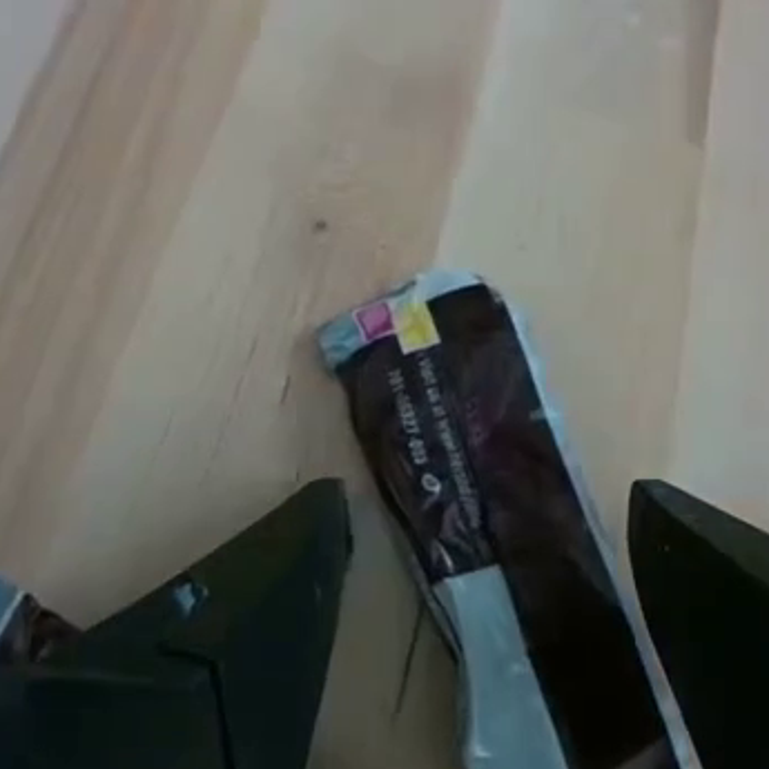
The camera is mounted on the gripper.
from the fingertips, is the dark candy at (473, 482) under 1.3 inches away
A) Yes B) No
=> A
